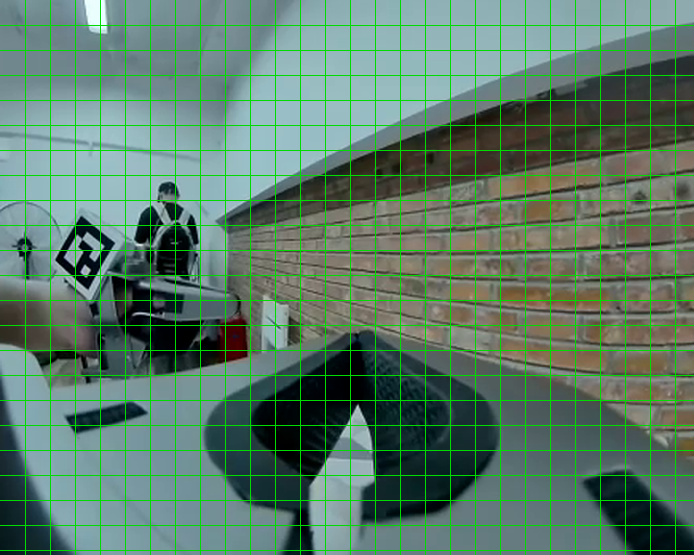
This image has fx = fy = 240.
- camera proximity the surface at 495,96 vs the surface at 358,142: The surface at 495,96.
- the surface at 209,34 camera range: 141.1 cm.
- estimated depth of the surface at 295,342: 125.5 cm.
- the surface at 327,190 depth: 94.8 cm.
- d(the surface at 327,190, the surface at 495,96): 72.0 cm.
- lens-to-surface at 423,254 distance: 62.0 cm.
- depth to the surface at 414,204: 62.6 cm.
